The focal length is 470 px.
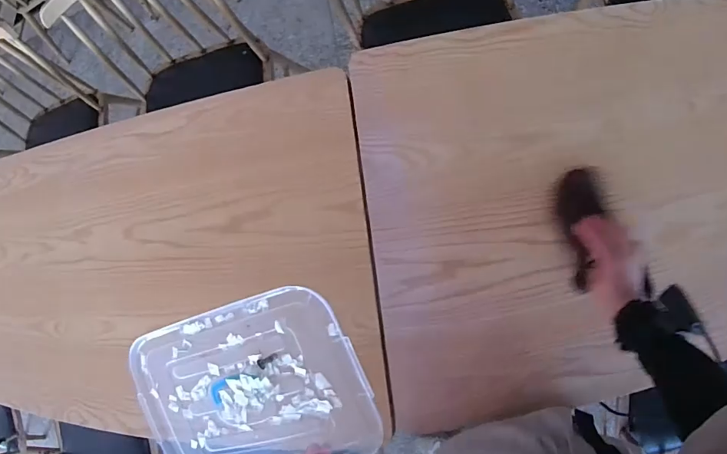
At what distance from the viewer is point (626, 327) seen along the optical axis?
1.754ft

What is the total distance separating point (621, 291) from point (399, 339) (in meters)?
0.32

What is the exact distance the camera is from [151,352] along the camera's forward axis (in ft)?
2.14

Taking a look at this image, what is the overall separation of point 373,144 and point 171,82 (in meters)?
0.79

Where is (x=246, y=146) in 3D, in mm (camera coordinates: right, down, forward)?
(-197, -132, 767)

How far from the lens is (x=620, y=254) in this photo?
0.59 metres

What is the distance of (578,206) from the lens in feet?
2.05

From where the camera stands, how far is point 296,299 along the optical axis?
1.900 ft

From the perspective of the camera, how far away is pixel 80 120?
129.8cm

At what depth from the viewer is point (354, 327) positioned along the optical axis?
2.287 feet

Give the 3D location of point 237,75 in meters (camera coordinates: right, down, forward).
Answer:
(-0.331, -0.390, 1.162)

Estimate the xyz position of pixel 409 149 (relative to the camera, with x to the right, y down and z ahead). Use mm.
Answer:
(70, -116, 704)

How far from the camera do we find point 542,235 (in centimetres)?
64.4

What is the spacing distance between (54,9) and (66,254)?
56.3cm

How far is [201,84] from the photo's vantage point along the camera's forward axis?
1180mm

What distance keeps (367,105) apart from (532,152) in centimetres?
26.5
